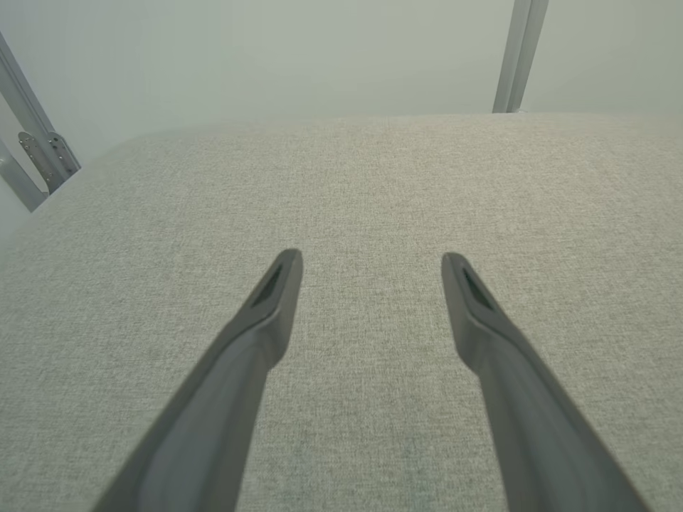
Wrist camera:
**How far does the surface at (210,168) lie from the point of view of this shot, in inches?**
13.1

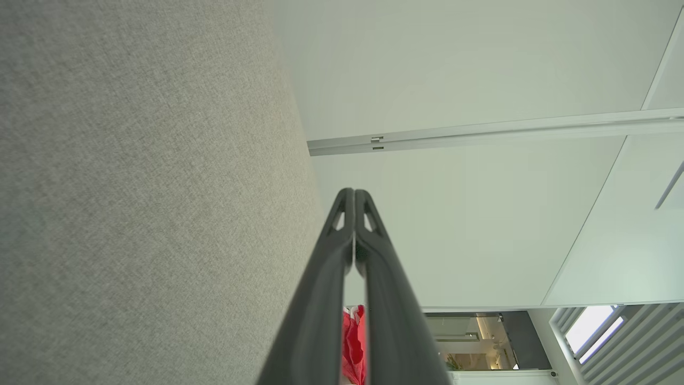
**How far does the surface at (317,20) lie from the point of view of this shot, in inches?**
23.7

